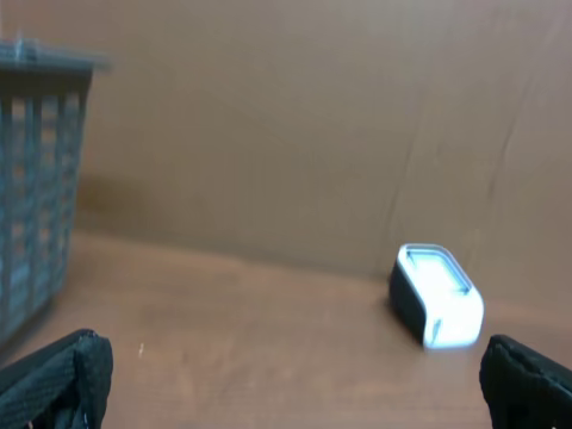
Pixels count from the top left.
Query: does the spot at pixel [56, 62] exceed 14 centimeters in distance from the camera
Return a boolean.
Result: True
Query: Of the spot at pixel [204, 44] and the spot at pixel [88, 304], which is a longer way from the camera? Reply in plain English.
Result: It's the spot at pixel [204, 44].
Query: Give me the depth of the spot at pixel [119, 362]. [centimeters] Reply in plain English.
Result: Roughly 38.0 centimeters.
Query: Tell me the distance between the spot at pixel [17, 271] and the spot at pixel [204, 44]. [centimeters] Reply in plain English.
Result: About 39.3 centimeters apart.
